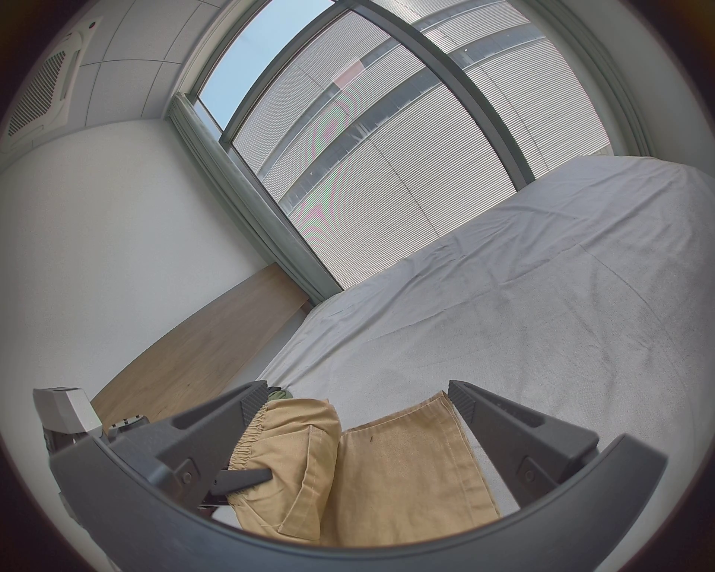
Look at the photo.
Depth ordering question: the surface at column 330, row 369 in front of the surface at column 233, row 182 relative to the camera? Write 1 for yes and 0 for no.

1

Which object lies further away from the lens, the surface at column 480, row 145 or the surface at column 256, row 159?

the surface at column 256, row 159

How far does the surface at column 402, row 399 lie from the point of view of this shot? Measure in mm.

about 305 millimetres

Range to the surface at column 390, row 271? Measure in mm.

about 1005 millimetres

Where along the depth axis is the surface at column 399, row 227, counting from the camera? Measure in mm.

about 1145 millimetres

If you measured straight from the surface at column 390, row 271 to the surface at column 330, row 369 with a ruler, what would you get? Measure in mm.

about 615 millimetres

